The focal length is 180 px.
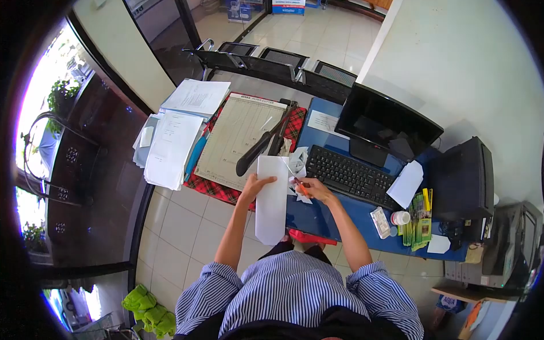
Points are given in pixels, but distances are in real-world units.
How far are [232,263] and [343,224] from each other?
318 millimetres

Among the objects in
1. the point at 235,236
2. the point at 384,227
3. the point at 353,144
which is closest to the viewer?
the point at 235,236

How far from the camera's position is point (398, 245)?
22.67 inches

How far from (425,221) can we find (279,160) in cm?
67.9

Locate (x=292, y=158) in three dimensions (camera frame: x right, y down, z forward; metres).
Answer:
(0.081, -0.045, 0.699)

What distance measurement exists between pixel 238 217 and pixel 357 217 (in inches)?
17.97

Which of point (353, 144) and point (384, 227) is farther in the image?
point (353, 144)

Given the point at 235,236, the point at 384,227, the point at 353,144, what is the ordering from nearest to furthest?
1. the point at 235,236
2. the point at 384,227
3. the point at 353,144

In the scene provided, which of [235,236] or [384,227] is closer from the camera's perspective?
[235,236]

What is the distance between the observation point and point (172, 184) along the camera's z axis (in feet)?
2.132

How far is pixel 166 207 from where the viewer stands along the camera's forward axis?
1437 millimetres

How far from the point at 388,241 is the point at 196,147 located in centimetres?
91.6

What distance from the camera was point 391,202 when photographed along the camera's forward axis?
0.611 meters

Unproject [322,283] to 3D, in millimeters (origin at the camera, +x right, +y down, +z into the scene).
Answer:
(127, 302, 384)

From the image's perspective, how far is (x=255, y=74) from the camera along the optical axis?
1425 millimetres

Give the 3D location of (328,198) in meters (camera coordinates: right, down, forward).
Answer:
(0.165, 0.082, 0.489)

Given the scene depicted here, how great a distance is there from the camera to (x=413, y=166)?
618mm

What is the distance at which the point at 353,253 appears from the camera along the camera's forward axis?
385mm

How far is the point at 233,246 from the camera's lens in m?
0.430

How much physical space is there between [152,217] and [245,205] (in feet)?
4.991

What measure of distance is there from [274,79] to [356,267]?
1.483m

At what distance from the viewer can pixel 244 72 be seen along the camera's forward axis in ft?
4.857
